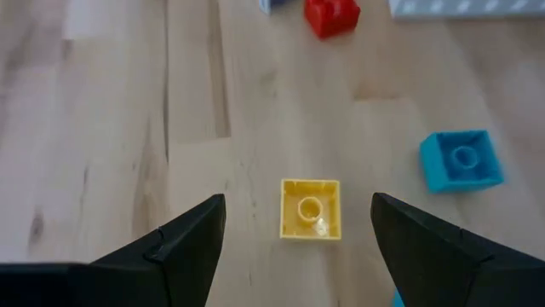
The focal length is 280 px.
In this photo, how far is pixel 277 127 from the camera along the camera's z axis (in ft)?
0.615

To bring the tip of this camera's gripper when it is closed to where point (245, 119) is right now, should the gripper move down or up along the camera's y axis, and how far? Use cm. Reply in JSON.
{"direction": "up", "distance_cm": 4.4}

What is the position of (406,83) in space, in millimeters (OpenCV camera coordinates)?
(93, -52, 195)

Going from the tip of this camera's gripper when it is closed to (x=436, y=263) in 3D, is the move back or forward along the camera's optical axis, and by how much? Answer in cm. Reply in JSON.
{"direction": "back", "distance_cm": 4.0}

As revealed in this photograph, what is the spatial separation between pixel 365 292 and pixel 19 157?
0.793 ft

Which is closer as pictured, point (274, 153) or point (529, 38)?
point (274, 153)

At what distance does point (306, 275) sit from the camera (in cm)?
15.4

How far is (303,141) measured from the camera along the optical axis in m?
0.183

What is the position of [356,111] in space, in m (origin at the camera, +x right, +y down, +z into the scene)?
(0.056, -0.031, 0.189)

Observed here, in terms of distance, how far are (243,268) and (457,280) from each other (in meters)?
0.118

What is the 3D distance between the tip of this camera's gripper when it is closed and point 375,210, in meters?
0.028

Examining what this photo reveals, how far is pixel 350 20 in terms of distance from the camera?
205 millimetres

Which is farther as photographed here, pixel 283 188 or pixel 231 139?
pixel 231 139

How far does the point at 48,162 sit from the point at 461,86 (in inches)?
11.46

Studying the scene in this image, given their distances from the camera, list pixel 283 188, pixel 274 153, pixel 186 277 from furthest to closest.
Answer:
pixel 274 153
pixel 283 188
pixel 186 277

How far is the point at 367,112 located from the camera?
18.8cm

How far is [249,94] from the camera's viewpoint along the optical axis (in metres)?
0.198

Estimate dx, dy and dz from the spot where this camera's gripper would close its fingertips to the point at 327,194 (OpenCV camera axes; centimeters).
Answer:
(1.8, 0.2, 4.0)

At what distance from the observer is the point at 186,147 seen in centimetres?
18.5

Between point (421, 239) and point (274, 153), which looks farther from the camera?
point (274, 153)

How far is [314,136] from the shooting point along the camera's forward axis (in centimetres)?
18.4

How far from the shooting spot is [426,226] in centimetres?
7.5

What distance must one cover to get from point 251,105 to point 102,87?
0.379 feet

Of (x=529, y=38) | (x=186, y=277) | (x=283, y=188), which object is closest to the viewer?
(x=186, y=277)

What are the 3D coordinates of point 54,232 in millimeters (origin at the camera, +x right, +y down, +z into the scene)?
(-137, 47, 170)

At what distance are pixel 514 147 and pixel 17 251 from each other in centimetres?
31.7

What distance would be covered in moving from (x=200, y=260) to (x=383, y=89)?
0.170 meters
